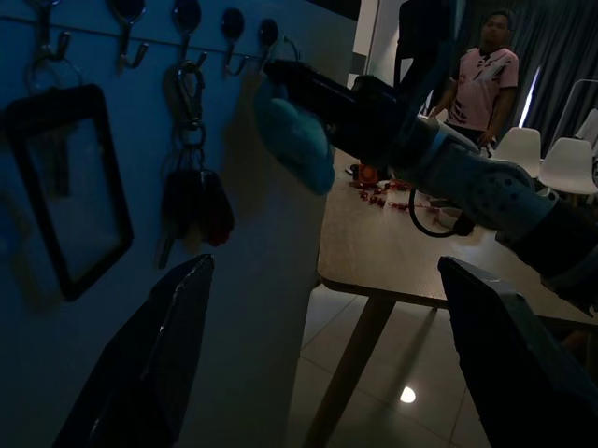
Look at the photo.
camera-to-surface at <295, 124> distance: 274 millimeters.
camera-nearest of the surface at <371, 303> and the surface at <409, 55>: The surface at <409, 55>.
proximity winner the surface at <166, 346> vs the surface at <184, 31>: The surface at <166, 346>.
